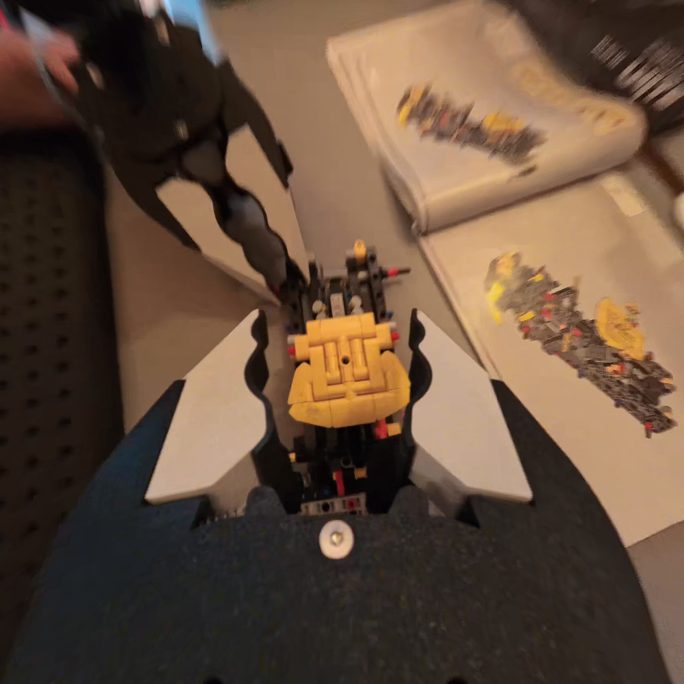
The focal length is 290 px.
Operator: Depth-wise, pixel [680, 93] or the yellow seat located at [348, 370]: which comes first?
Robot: The yellow seat located at [348, 370], I think.
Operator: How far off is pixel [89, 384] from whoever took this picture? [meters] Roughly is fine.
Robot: Roughly 0.22 m.
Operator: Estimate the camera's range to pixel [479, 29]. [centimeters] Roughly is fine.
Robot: Pixel [479, 29] sits about 32 cm away.
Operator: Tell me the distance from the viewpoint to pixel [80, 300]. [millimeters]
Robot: It's roughly 237 mm from the lens.
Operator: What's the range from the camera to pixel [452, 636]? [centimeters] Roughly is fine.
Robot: It's roughly 4 cm from the lens.
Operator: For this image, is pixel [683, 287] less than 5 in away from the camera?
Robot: No.
